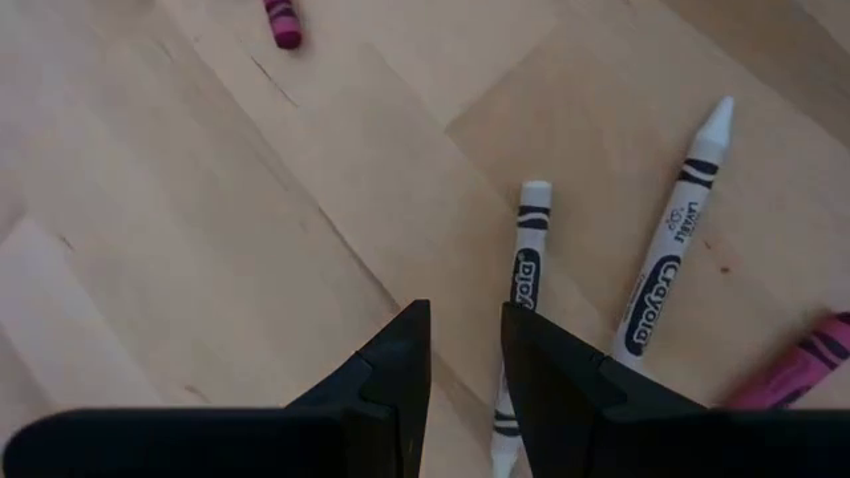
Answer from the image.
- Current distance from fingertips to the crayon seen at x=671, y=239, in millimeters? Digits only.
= 59
